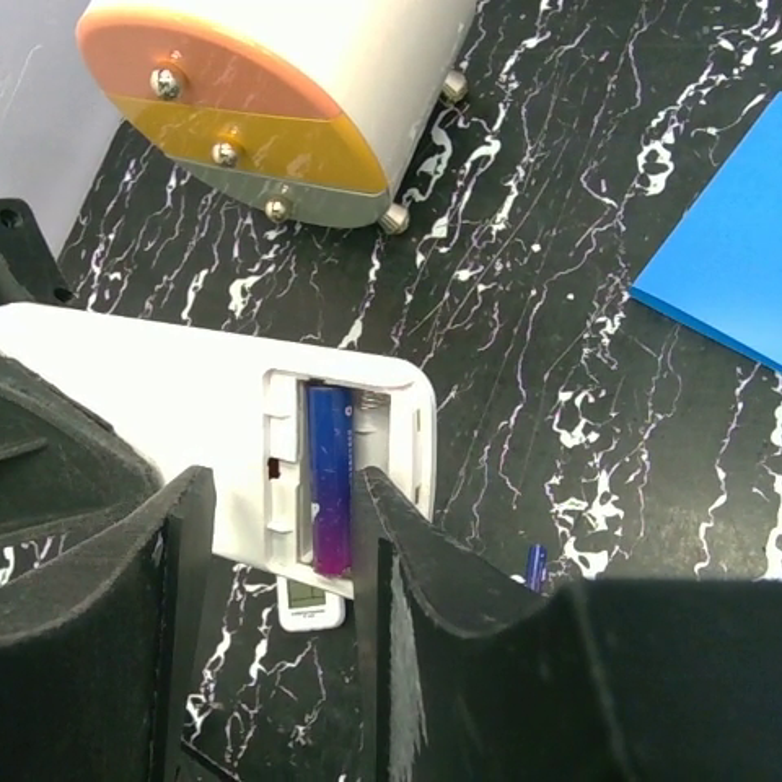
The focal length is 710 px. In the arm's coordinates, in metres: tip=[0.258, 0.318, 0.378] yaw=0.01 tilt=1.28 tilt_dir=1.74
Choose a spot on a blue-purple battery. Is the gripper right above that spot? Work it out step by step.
Blue-purple battery: pixel (329, 399)
Where the gripper would land: (292, 488)
Gap right in the picture ≈ 0.013 m
Gap up in the picture ≈ 0.016 m
Picture right, in the arm's axes = (cos(yaw), sin(yaw)) = (cos(0.01), sin(0.01)) = (1.000, 0.010)
Picture up, in the arm's axes = (-sin(yaw), cos(yaw)) = (-0.010, 1.000)
Move = gap right · picture right + gap up · picture up = 0.013 · (1.000, 0.010) + 0.016 · (-0.010, 1.000) = (0.013, 0.016) m
Goal = tip + move = (0.258, 0.318) + (0.013, 0.016) = (0.271, 0.334) m
Length of the move = √(0.013² + 0.016²) = 0.021 m
Lined up (within 0.02 m)? 0.021 ≥ 0.02, so no
